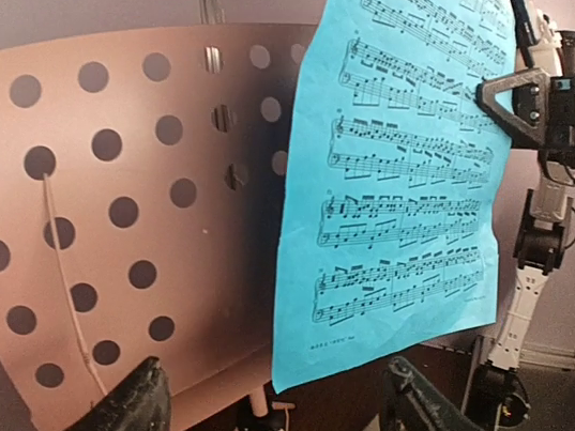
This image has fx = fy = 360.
[request] Would a 30cm advance of the TCP along its approach vector fall short of the perforated plate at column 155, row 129?
A: Yes
B: No
[reply] B
[request] Is the perforated plate to the gripper's left or to its right?
A: left
B: right
[reply] A
[request] how far ahead of the gripper tips is the sheet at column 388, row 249 along its axis
A: 11.2cm
B: 23.1cm
C: 97.9cm
D: 47.5cm
[reply] A
[request] aim check on the sheet, tolerance 4cm
A: No
B: Yes
[reply] A
[request] how much up/down does the arm need to go, in the gripper's frame, to face the perforated plate straight on
A: up: 3.1cm
B: down: 3.1cm
[reply] A
